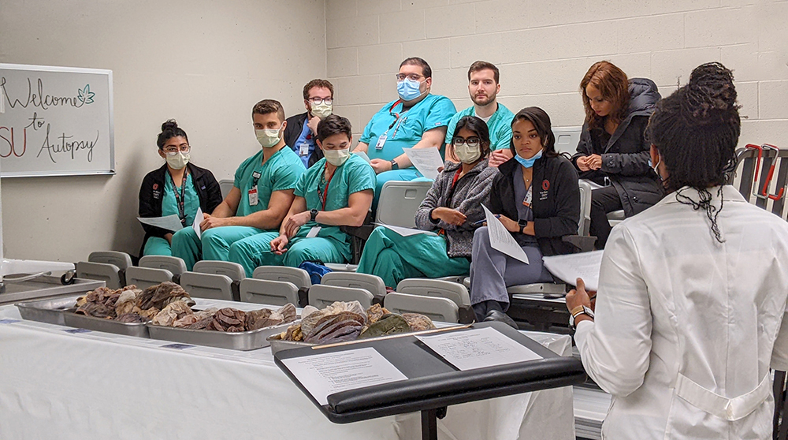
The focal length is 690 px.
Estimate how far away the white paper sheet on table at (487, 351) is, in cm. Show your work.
Edges: (416, 336), (543, 358)
Real span ≈ 24.8 cm
Apparent span = √((543 − 416)² + (358 − 336)²) = 129 px
Depth = focal length × real span ÷ apparent span = 690 × 24.8 ÷ 129 = 132.7 cm
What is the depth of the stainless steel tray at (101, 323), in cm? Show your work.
Edges: (63, 316), (148, 332)
Real span ≈ 22.8 cm
Apparent span = √((148 − 63)² + (332 − 316)²) = 86 px
Depth = focal length × real span ÷ apparent span = 690 × 22.8 ÷ 86 = 182.9 cm
